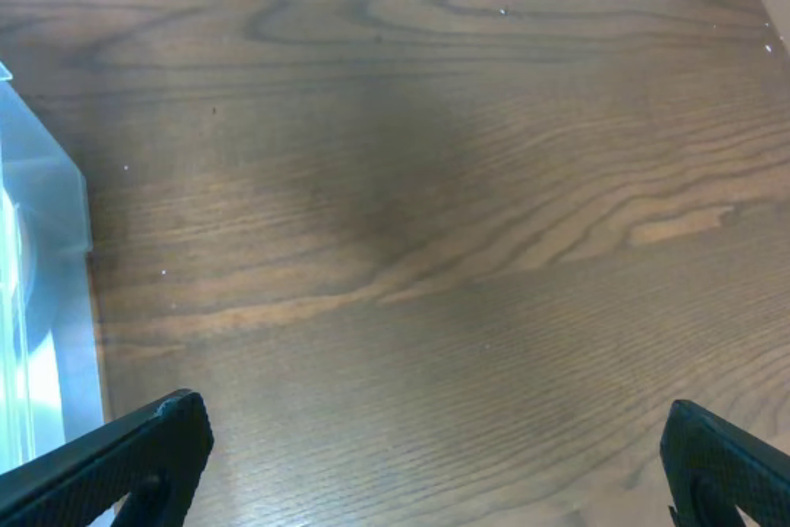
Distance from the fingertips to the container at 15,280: 0.216 m.
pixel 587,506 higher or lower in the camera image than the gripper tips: Lower.
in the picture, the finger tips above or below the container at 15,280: Below.
